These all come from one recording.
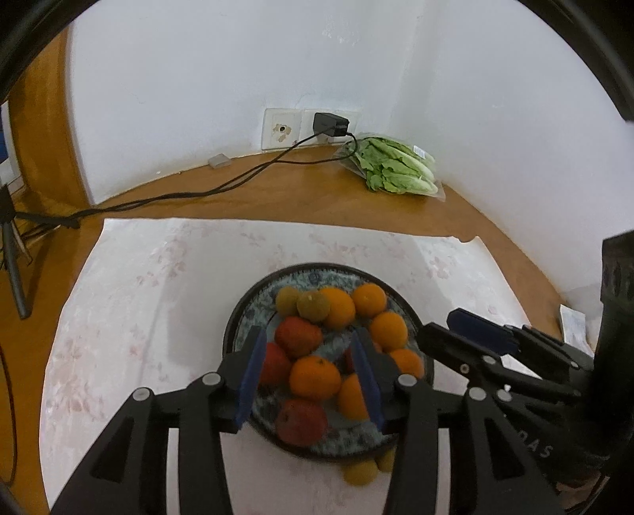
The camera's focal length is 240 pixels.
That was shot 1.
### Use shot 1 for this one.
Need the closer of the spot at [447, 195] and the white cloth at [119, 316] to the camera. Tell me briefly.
the white cloth at [119, 316]

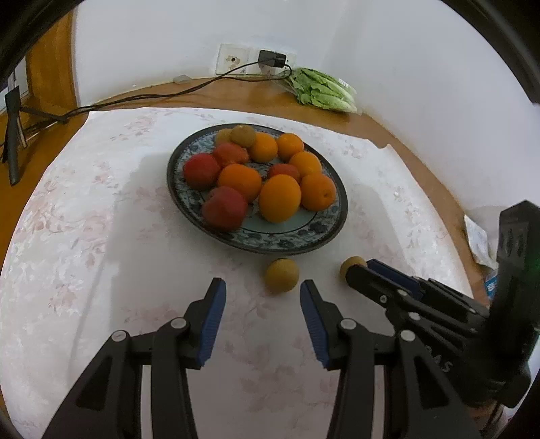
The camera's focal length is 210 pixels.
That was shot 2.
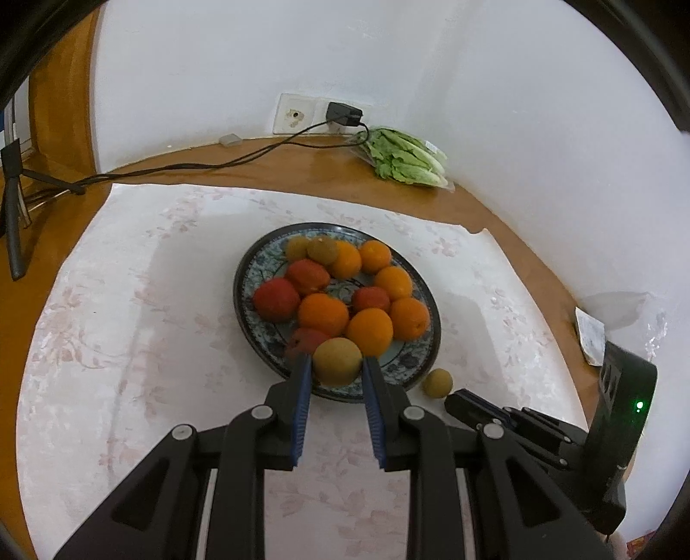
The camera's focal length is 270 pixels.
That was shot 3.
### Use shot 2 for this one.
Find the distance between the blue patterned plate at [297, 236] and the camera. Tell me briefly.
Estimated at 16.9 cm.

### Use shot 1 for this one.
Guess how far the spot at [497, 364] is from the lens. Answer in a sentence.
Its depth is about 8.4 cm.

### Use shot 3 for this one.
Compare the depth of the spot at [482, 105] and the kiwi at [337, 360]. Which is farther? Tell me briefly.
Looks like the spot at [482, 105].

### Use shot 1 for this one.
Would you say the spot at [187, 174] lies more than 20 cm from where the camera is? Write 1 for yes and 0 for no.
1

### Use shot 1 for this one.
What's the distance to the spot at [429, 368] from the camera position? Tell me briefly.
18.1 cm or so.

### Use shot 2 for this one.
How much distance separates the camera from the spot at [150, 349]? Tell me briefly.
6.5 cm from the camera.

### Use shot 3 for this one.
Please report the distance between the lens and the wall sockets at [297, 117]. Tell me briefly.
About 43.9 cm.

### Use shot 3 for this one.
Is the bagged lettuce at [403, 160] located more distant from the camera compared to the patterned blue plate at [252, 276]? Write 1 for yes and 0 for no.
1

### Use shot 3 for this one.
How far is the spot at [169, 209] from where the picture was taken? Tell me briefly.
23.5 cm, roughly.

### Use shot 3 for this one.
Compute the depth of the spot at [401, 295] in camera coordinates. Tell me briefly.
21.8 cm from the camera.

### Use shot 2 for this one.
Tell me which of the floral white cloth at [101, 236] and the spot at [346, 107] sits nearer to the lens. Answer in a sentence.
The floral white cloth at [101, 236] is nearer the lens.

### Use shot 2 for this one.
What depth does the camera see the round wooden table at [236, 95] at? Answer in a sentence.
The camera is 34.8 cm from the round wooden table at [236, 95].

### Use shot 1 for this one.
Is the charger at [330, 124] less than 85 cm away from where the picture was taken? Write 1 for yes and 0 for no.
1

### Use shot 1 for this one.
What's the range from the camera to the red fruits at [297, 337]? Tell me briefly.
16.8 cm from the camera.

